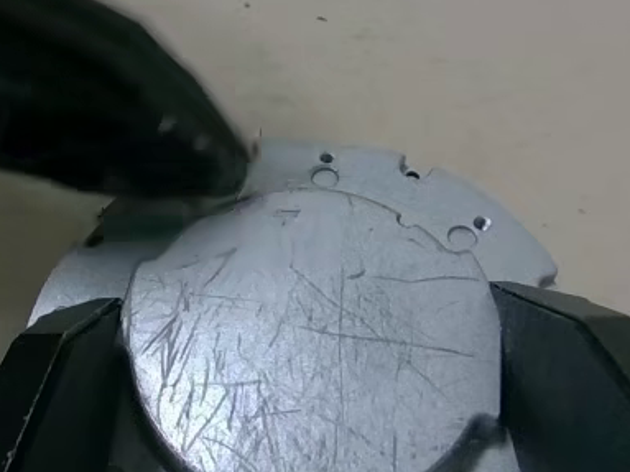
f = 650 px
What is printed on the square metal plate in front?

It's rounded, not square, with no clear print.

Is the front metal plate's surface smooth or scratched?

Scratched.

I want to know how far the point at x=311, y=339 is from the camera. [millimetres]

approx. 93 millimeters

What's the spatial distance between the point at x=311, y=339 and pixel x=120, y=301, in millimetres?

approx. 30 millimeters

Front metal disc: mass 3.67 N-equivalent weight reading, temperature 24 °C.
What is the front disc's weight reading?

3.67 N

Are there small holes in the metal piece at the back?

Yes, the metal piece at the back has small holes near its edge.

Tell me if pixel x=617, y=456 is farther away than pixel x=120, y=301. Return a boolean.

false

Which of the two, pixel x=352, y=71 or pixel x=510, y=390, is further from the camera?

pixel x=352, y=71

